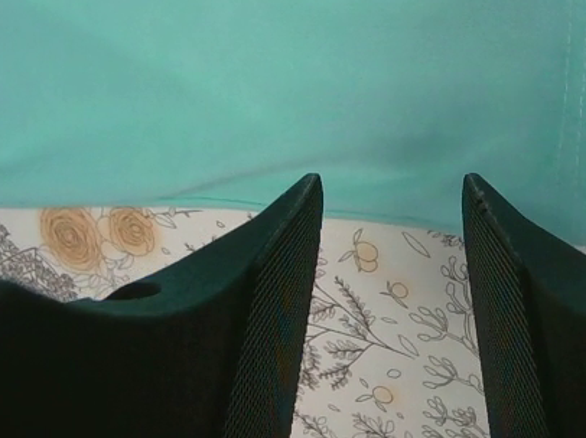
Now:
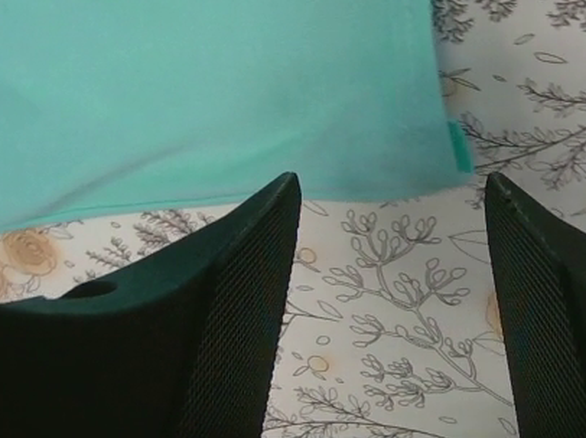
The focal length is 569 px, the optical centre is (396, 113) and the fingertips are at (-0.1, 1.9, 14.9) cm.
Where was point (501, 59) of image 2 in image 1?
out of view
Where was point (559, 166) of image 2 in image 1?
out of view
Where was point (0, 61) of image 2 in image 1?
[167, 51]
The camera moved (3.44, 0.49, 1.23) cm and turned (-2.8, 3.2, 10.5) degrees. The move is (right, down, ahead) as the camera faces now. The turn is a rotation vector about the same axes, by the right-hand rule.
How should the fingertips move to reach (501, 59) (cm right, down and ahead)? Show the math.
Same point in image 1: out of view, so can't triangulate
Depth ≈ 17.3 cm
Right of the camera = (x − centre x) × depth ÷ focal length = (501 − 396) × 17.3 ÷ 569 = 3.2 cm
Down from the camera = (y − centre y) × depth ÷ focal length = (59 − 113) × 17.3 ÷ 569 = -1.6 cm
Offset = (right, down, depth) − fingertips = (3.2, -1.6, 17.3) − (-0.1, 1.9, 14.9) = (3.3, -3.5, 2.4) cm
Would closing now pinch that exact spot? no
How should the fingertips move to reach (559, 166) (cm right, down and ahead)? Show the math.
Same point in image 1: out of view, so can't triangulate
Depth ≈ 18.1 cm
Right of the camera = (x − centre x) × depth ÷ focal length = (559 − 396) × 18.1 ÷ 569 = 5.2 cm
Down from the camera = (y − centre y) × depth ÷ focal length = (166 − 113) × 18.1 ÷ 569 = 1.7 cm
Offset = (right, down, depth) − fingertips = (5.2, 1.7, 18.1) − (-0.1, 1.9, 14.9) = (5.3, -0.2, 3.2) cm
Would closing now pinch that exact spot? no
